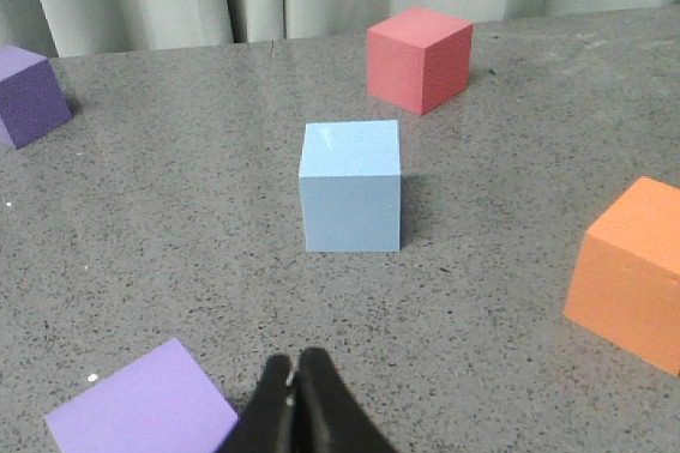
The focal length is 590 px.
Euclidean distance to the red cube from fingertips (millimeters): 397
